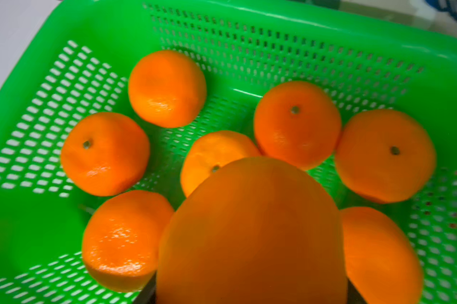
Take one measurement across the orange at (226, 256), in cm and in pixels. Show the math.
Physical size ≈ 5.5 cm
Endpoints: (159, 256), (343, 256)
Size in pixels = 343 - 159 = 184 px
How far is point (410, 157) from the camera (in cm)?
18.2
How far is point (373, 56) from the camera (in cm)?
18.2
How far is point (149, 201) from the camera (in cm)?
20.7
